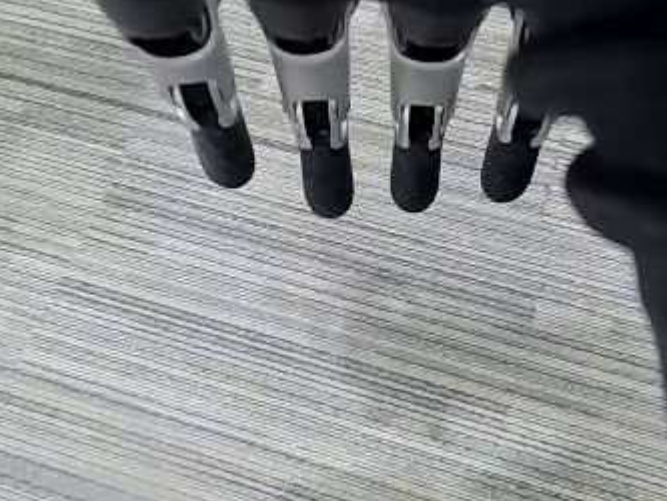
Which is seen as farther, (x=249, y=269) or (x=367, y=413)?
(x=249, y=269)

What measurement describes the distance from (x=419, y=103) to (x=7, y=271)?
0.618 m

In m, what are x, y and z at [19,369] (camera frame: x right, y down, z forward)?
(-0.298, 0.116, 0.622)

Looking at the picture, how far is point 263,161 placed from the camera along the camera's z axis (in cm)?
66.7

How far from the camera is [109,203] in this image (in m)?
0.677

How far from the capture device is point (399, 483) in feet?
1.709

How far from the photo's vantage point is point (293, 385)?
1.874 ft

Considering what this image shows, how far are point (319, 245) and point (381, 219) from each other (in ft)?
0.217

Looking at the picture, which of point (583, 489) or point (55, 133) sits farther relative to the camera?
point (55, 133)

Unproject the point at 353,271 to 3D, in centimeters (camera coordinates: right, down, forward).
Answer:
(2.0, 2.1, 60.5)

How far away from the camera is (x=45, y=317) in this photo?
0.639m

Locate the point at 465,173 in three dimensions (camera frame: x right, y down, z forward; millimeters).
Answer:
(132, -76, 626)

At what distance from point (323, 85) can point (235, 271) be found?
1.574ft

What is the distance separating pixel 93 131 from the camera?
715 mm

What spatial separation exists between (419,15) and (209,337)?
1.739 ft

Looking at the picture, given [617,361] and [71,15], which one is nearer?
[617,361]

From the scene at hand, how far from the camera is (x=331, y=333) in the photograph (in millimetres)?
585

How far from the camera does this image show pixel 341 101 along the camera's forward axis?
0.170 metres

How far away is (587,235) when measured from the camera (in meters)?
0.581

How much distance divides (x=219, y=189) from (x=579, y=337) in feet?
1.258

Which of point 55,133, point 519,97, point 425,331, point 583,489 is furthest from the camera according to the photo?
point 55,133

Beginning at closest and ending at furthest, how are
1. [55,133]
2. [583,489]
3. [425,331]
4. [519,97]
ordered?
[519,97] < [583,489] < [425,331] < [55,133]

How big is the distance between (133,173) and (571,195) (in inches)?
26.11
